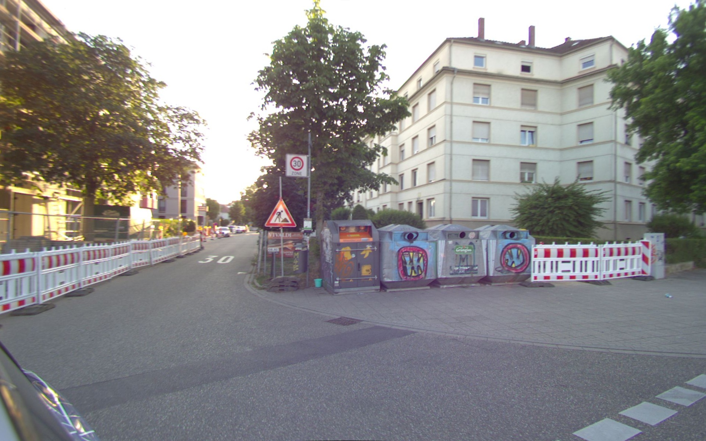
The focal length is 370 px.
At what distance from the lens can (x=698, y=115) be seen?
13888 mm

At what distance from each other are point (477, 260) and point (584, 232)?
35.4 feet

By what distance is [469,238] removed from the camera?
31.7 feet

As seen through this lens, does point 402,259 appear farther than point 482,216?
No

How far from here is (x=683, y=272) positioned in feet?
46.6

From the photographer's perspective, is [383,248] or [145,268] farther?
[145,268]

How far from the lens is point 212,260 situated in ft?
64.5

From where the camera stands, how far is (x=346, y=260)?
29.2 feet

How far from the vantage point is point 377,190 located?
11860 millimetres

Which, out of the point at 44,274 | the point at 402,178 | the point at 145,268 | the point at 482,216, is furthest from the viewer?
the point at 402,178

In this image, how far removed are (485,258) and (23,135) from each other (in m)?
19.6

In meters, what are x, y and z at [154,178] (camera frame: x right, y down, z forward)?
(-10.26, -2.13, 19.47)

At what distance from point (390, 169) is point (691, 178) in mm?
26827

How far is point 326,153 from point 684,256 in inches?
584

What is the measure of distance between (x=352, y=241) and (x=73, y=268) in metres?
6.72

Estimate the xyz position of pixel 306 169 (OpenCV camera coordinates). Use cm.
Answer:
(-114, -133, 1009)

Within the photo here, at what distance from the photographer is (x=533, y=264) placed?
32.7 feet

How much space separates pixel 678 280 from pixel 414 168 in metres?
23.9

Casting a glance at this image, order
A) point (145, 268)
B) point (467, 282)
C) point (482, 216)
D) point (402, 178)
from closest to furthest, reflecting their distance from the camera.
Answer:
point (467, 282) < point (145, 268) < point (482, 216) < point (402, 178)

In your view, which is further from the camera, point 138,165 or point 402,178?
point 402,178

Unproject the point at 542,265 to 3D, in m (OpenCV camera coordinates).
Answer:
(5.30, 1.22, 9.97)

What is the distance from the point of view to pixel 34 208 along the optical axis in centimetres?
2130

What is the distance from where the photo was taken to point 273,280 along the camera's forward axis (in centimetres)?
1113
